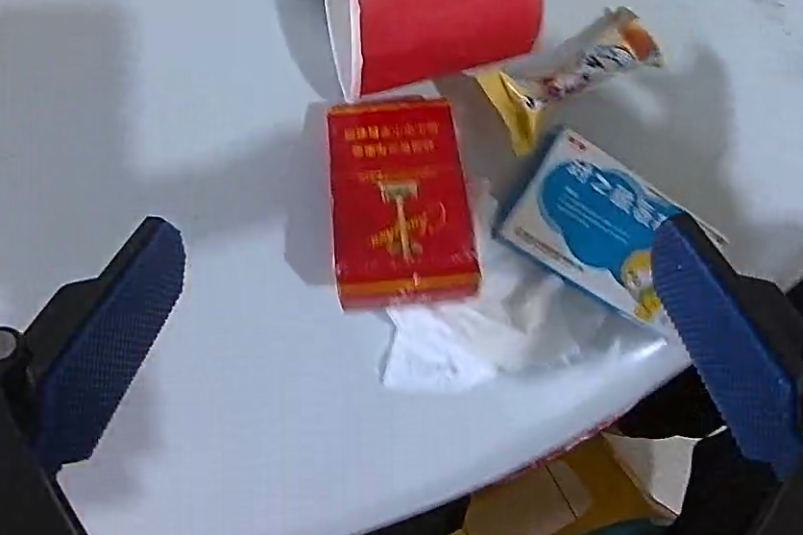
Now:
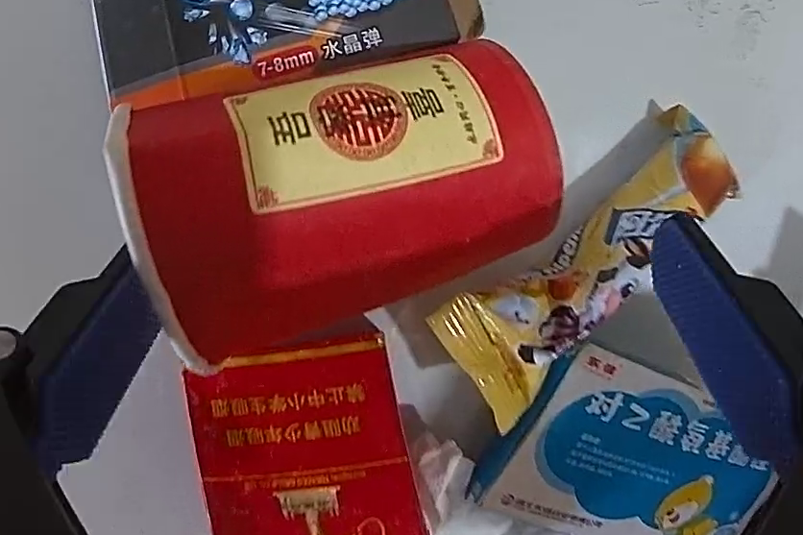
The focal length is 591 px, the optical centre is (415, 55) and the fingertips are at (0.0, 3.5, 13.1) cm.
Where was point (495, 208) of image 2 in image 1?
[510, 5]
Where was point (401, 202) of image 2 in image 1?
out of view
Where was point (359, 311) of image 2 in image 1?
[440, 73]
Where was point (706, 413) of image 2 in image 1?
[650, 197]
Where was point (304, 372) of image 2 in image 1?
[403, 115]
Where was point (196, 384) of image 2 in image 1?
[336, 120]
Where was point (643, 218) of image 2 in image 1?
[598, 50]
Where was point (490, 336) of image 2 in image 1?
[508, 93]
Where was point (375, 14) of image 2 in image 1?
out of view
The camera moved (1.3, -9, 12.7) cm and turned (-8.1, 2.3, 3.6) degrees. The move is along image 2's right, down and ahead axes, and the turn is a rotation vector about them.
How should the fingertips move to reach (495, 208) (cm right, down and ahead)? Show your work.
In image 1: (510, 5)
Lens distortion: small
Without the rotation = (510, 5) rotated by (8.1, -2.3, -3.6) degrees = (482, -85)
Shift in y = -85 - 208 = -293 px
Pixels from centre = -85 - 55 = -140 px
Depth = (focal length × move down - pixels from centre × move ahead) / shift = (591 × (-9) - (-140) × 12.7) / (-293) = (-5319 - (-1778)) / (-293) = -3541 / (-293) = 12.1 cm
Right of the camera = (x - centre x) × depth / focal length = (495 - 415) × 12.1 / 591 = 1.6 cm
Down from the camera = (y - centre y) × depth / focal length = (208 - 55) × 12.1 / 591 = 3.1 cm
Offset = (right, down, depth) - fingertips = (1.6, 3.1, 12.1) - (0.0, 3.5, 13.1) = (1.6, -0.4, -1.0) cm
Is that point where the fingertips would close? yes
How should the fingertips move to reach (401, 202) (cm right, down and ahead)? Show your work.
In image 1: out of view, so can't triangulate
Estimated depth ≈ 10.6 cm
Right of the camera = (x - centre x) × depth / focal length = (401 - 415) × 10.6 / 591 = -0.3 cm
Down from the camera = (y - centre y) × depth / focal length = (202 - 55) × 10.6 / 591 = 2.6 cm
Offset = (right, down, depth) - fingertips = (-0.3, 2.6, 10.6) - (0.0, 3.5, 13.1) = (-0.3, -0.9, -2.5) cm
Is that point where the fingertips would close? maybe
